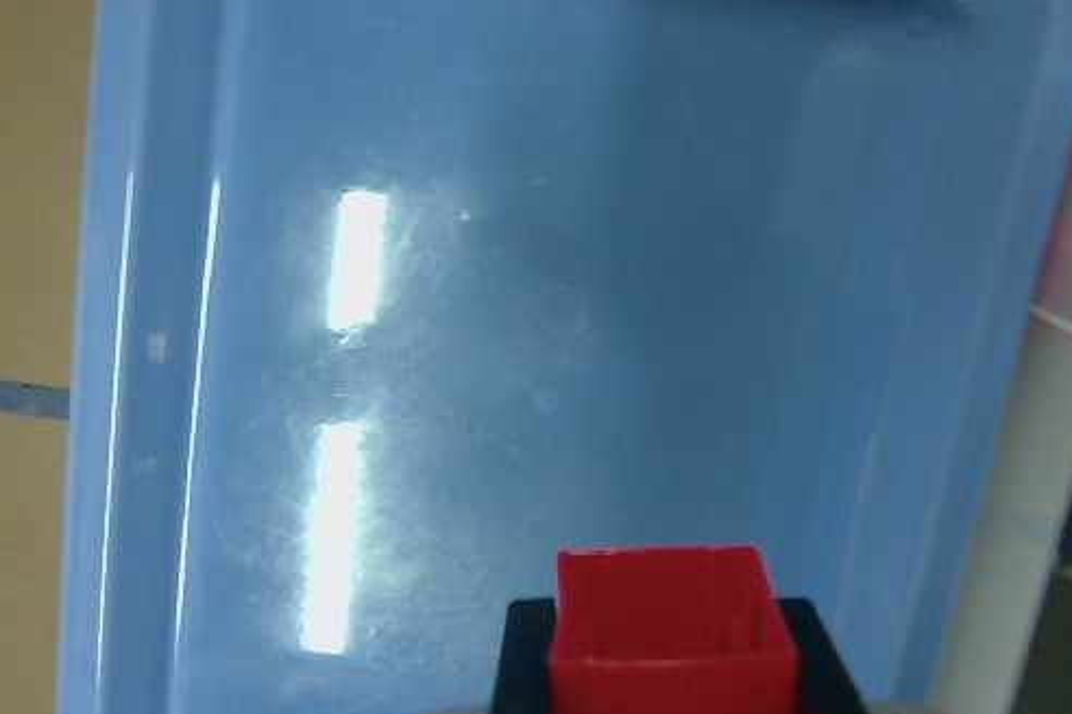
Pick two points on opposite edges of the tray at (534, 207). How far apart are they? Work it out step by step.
Physical span ≈ 25.9 cm
Edges: (79, 282), (1018, 343)
Span in pixels = √((1018 - 79)² + (343 - 282)²) = 941 px
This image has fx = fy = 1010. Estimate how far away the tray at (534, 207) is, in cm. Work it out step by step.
Distance from the camera = focal length × physical span / span in pixels = 1010 × 25.9 / 941 = 27.8 cm
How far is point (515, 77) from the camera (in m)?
0.286
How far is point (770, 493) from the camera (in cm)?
31.8
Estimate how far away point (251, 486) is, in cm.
30.6
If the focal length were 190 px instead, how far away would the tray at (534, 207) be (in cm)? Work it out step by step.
Distance from the camera = focal length × physical span / span in pixels = 190 × 25.9 / 941 = 5.2 cm
